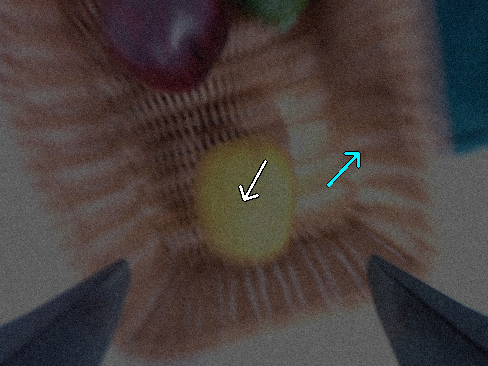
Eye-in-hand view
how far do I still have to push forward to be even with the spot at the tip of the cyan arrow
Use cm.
~8.8 cm.
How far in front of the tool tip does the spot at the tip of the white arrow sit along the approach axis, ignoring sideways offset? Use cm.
~5.9 cm.
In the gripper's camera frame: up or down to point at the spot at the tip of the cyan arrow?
Up.
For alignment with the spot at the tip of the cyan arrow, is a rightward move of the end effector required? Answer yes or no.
Yes.
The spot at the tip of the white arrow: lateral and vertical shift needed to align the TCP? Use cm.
Left: 0.4 cm; up: 0.1 cm.
